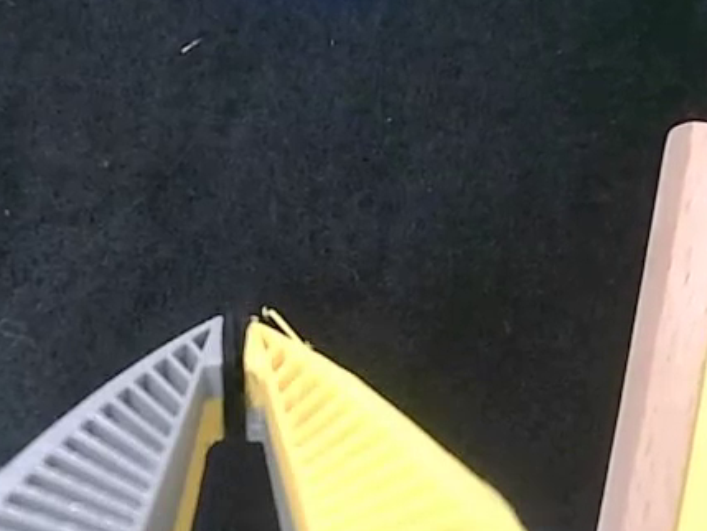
how far the point at (496, 216) from the point at (467, 73)
Give it in inches. No need to be exact. -> About 1 in.
Checking: how far is the point at (467, 73) from my camera right now (inches)? No need to be exact. -> About 6 in.
Is the point at (389, 513) in front of the point at (294, 274), as seen from the camera? -> Yes.
Depth of the point at (668, 469) from the viewer (inches)? No need to be exact. -> About 6 in.
What's the length of the vector from the point at (559, 187) to the point at (389, 513) (inches)? No need to be exact. -> About 3 in.
